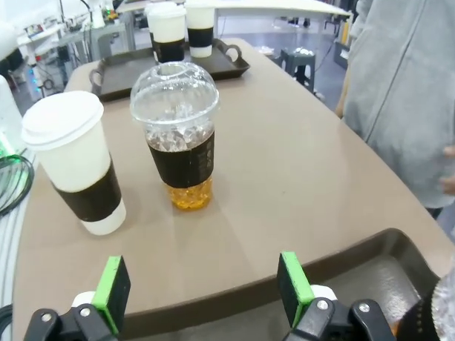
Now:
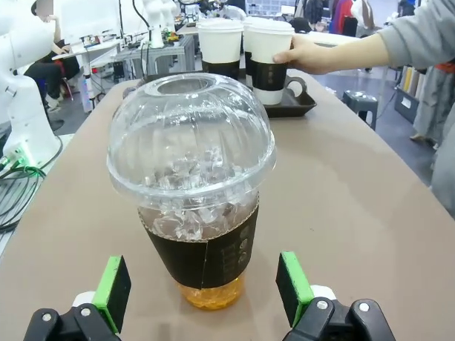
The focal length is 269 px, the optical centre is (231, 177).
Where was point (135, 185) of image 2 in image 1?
[155, 122]
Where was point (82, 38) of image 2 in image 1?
[25, 28]
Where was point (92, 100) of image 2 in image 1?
[41, 88]
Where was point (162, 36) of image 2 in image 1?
[102, 16]
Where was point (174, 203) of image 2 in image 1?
[175, 127]
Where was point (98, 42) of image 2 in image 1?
[41, 30]
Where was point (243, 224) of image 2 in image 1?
[207, 140]
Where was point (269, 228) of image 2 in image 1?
[223, 157]
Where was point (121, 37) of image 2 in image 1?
[62, 21]
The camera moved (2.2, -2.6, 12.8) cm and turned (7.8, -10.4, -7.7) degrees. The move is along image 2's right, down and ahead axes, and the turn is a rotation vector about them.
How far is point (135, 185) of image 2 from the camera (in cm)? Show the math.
Match in image 1: (155, 122)
Lens distortion: small
With the camera's turn undone = (155, 122) rotated by (-7.8, 10.4, 7.7) degrees = (212, 154)
Parallax in x = 212 - 135 = 77 px
Pixels from centre = 212 - 231 = -19 px
Depth = (focal length · move right - pixels from centre · move ahead) / parallax = (269 · 2.2 - (-19) · 12.8) / 77 = (591.8 - (-243.2)) / 77 = 835 / 77 = 10.8 cm
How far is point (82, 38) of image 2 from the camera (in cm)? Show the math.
Match in image 1: (25, 28)
Lens distortion: too large to triangulate
Estimated depth ≈ 175.9 cm
